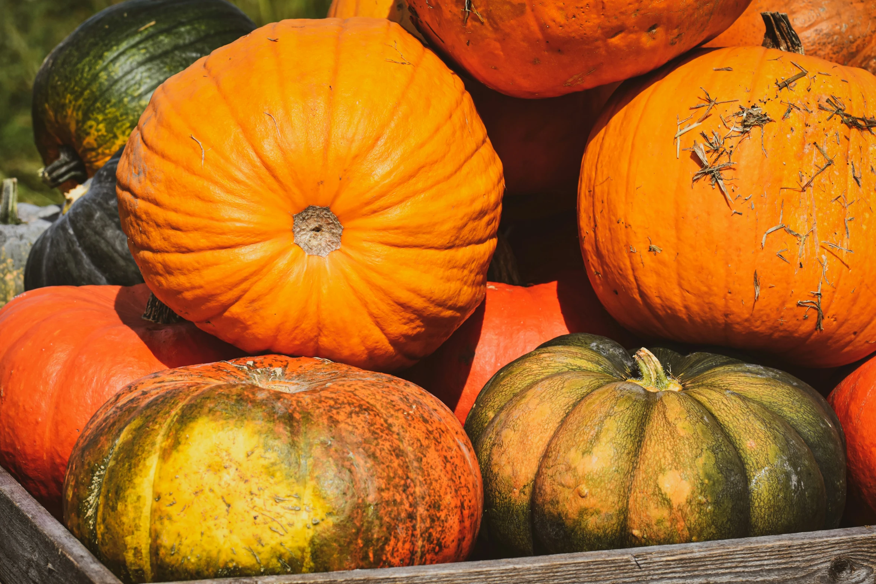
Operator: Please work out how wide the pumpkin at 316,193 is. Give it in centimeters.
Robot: Approx. 29.2 centimeters
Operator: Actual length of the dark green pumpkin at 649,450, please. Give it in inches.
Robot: Approx. 10.4 inches
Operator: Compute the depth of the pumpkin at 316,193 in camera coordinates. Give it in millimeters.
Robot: Approx. 776 millimeters
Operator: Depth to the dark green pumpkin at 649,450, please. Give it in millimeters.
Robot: Approx. 708 millimeters
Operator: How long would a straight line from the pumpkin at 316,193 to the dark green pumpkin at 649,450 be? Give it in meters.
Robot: Approx. 0.308 meters
